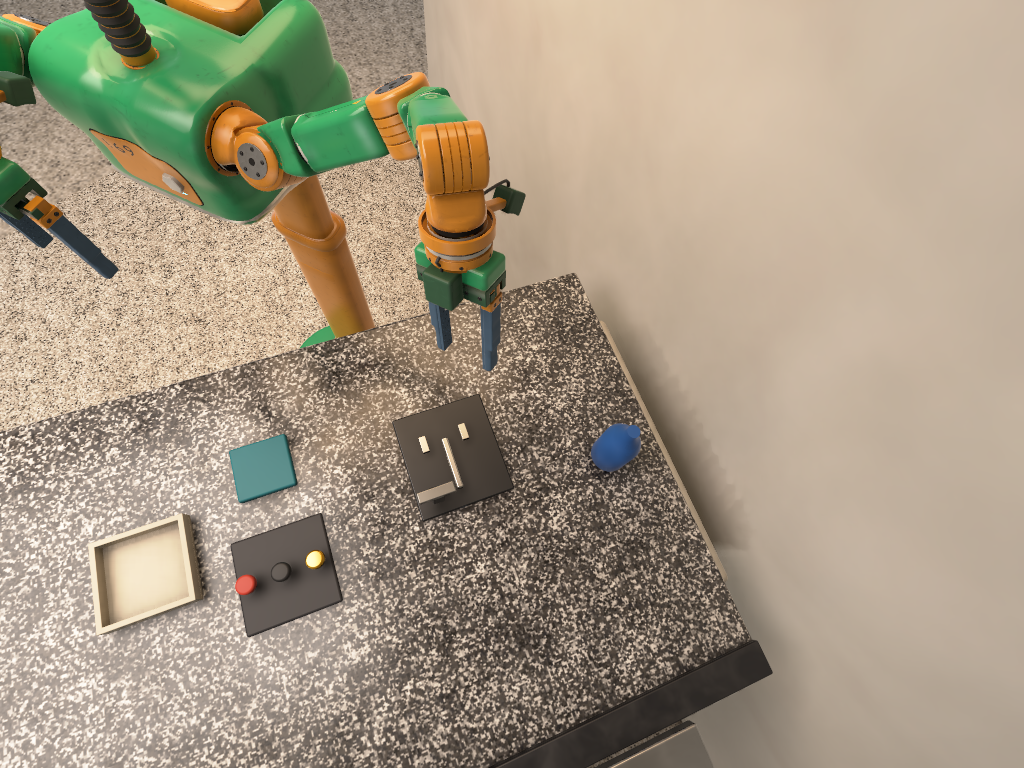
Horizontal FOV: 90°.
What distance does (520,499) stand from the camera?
85.3cm

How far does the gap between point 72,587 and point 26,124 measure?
7.968ft

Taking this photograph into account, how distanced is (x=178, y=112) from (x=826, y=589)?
108.4 cm

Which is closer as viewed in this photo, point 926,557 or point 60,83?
point 926,557

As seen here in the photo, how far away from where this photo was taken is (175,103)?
1.988 ft

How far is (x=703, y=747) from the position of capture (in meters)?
0.721

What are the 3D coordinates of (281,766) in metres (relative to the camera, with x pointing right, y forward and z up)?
(-0.314, 0.692, -0.520)

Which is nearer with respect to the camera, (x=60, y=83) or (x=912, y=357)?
(x=912, y=357)

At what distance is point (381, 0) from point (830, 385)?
3.018 m

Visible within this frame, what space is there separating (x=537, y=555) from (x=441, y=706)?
0.828 feet

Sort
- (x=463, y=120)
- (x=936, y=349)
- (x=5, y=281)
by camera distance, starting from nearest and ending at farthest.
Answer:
1. (x=463, y=120)
2. (x=936, y=349)
3. (x=5, y=281)

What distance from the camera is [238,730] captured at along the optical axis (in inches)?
27.63

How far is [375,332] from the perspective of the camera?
0.940m

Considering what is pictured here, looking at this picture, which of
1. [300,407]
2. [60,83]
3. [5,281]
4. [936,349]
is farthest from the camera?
[5,281]

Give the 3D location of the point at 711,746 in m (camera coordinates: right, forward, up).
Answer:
(0.548, 1.395, -0.995)

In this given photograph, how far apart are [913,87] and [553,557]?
2.363 ft

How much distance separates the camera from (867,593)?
2.249 feet

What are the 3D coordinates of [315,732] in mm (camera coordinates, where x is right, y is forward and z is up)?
(-274, 709, -486)

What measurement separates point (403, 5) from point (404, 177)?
113.7 cm

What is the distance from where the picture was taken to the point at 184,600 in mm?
731

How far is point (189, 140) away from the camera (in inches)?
24.18

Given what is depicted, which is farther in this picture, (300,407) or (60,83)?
(300,407)

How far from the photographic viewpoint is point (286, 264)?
2019 mm
